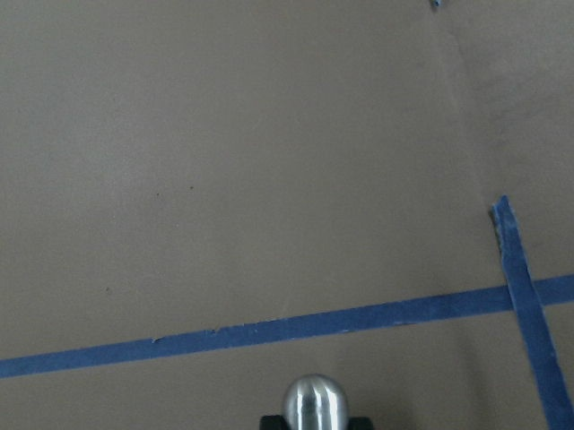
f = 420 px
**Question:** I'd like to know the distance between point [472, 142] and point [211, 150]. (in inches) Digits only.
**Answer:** 5.3

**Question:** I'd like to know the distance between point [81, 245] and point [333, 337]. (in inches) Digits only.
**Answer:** 6.2

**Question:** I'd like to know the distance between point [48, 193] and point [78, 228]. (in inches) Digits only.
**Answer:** 1.5

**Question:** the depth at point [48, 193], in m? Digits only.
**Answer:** 0.264

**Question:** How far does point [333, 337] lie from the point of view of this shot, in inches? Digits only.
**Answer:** 7.2

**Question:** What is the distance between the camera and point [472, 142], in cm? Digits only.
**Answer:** 18.9

